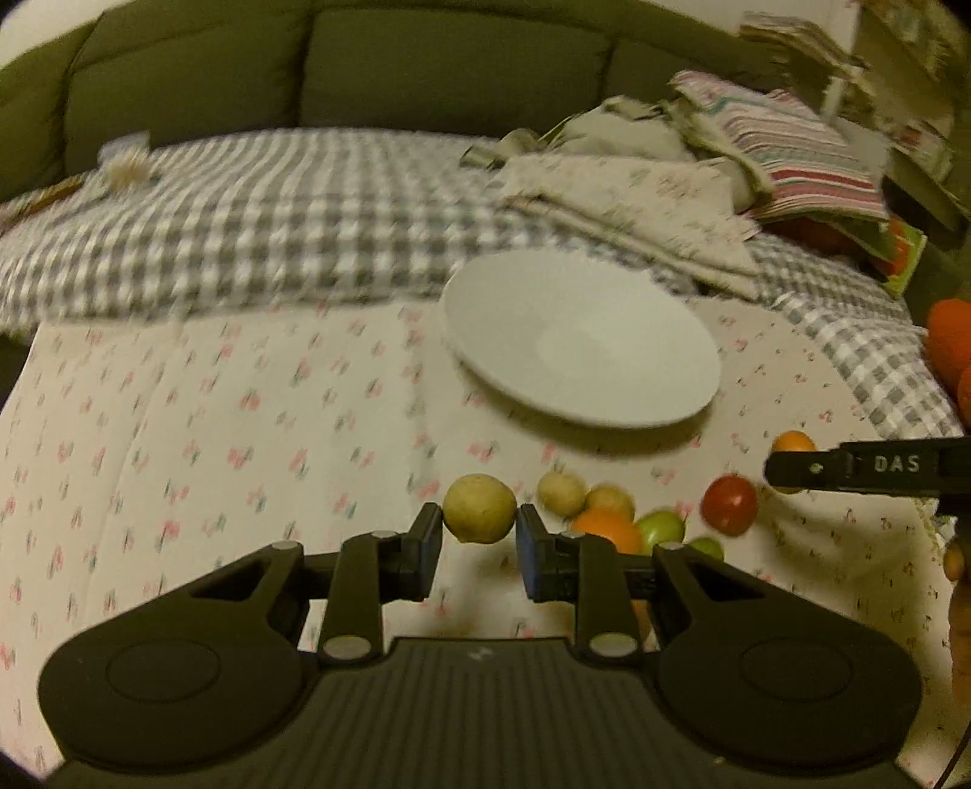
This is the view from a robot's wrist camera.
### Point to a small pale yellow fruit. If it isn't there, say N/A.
x=479, y=510

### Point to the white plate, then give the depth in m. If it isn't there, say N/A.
x=579, y=339, 0.358 meters

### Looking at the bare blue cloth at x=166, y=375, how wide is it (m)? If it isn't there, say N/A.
N/A

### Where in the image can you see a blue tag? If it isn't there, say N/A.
N/A

